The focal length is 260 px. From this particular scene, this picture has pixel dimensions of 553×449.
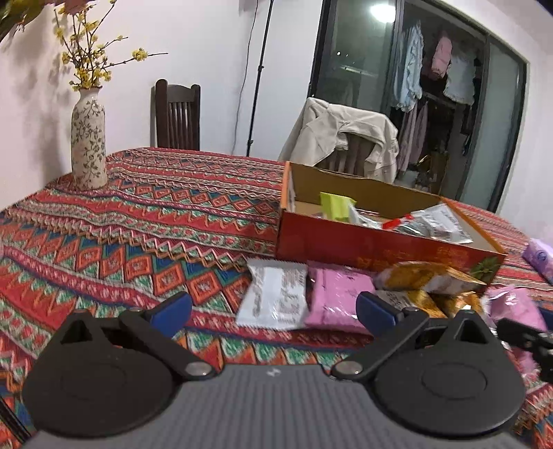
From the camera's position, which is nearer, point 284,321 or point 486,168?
point 284,321

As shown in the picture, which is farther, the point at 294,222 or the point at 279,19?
the point at 279,19

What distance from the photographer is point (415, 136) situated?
2834mm

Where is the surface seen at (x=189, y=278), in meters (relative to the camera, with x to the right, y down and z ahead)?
(-0.084, 0.048, 0.243)

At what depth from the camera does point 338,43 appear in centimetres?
164.6

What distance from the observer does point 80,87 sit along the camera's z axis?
1.008 ft

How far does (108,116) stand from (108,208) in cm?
39.6

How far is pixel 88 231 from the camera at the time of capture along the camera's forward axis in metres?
0.276

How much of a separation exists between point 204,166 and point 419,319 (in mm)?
593

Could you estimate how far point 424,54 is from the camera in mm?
2010

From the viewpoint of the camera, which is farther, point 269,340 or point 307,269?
point 307,269

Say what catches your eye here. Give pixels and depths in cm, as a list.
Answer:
- beige jacket (346, 135): 119.6 cm
- flowered vase (88, 138): 35.0 cm
- white packet (273, 294): 22.6 cm
- dark chair (178, 114): 93.5 cm
- box (380, 249): 25.5 cm

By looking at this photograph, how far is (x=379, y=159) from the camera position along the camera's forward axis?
1.190 m

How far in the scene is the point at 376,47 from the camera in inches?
64.83

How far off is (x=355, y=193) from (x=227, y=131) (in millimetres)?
1353

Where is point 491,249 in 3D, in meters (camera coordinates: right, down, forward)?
(0.325, 0.029, 0.284)

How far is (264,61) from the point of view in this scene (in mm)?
1572

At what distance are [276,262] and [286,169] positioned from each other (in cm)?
17.7
